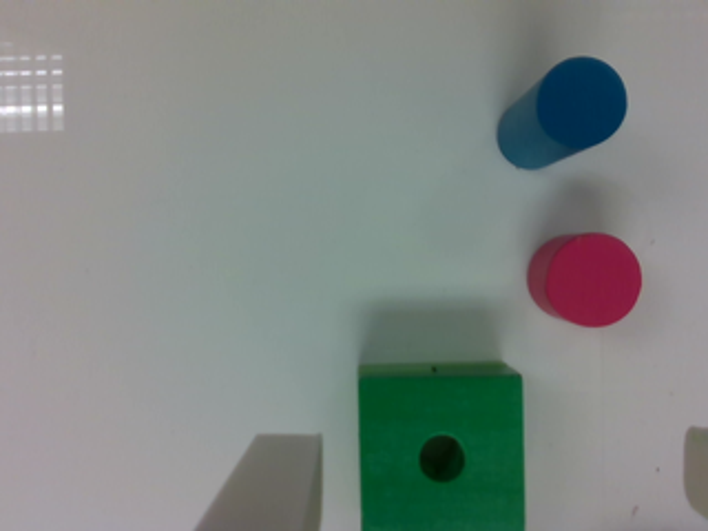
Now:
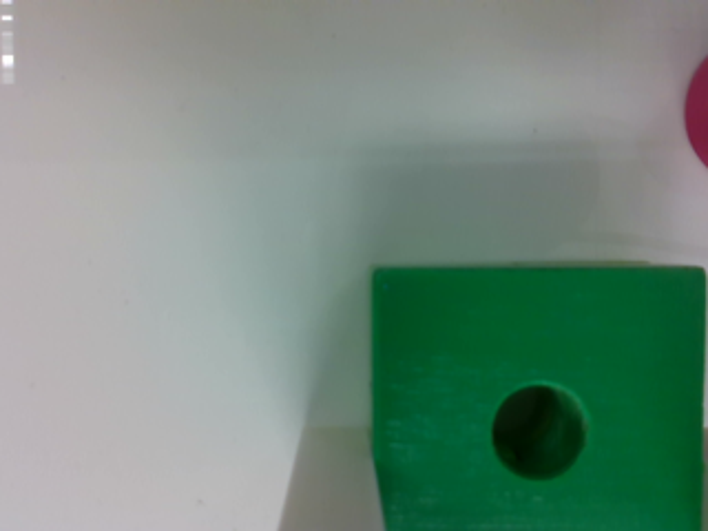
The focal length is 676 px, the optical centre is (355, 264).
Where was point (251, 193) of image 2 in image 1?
[291, 324]
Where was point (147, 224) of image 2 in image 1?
[236, 342]
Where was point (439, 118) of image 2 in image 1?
[393, 283]
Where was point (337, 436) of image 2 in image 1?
[339, 457]
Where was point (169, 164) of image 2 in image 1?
[248, 310]
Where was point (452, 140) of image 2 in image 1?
[400, 294]
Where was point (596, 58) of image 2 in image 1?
[478, 250]
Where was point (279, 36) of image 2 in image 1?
[307, 242]
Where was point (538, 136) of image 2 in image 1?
[447, 291]
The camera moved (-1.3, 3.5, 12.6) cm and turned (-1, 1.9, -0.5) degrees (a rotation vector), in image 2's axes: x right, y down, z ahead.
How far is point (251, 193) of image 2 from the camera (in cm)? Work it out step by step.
In image 1: (291, 324)
Lens distortion: small
Without the rotation = (291, 324) rotated by (1, -1.9, 0.5) degrees = (268, 312)
Disparity in y = 312 - 193 = 119 px
Pixels from centre = 312 - 264 = 48 px
Depth = (focal length * move down - pixels from centre * move ahead) / disparity = (676 * 3.5 - 48 * 12.6) / 119 = (2366 - 604.8) / 119 = 1761.2 / 119 = 14.8 cm
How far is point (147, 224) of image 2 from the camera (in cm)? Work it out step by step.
In image 1: (236, 342)
Lens distortion: small
Without the rotation = (236, 342) rotated by (1, -1.9, 0.5) degrees = (212, 329)
Disparity in y = 329 - 224 = 105 px
Pixels from centre = 329 - 264 = 65 px
Depth = (focal length * move down - pixels from centre * move ahead) / disparity = (676 * 3.5 - 65 * 12.6) / 105 = (2366 - 819) / 105 = 1547 / 105 = 14.7 cm
